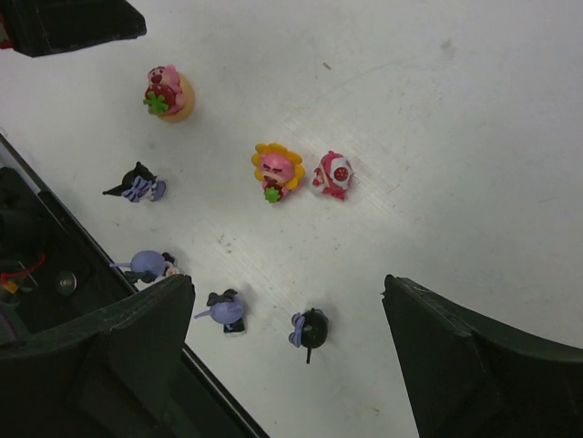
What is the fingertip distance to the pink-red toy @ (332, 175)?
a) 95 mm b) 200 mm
b

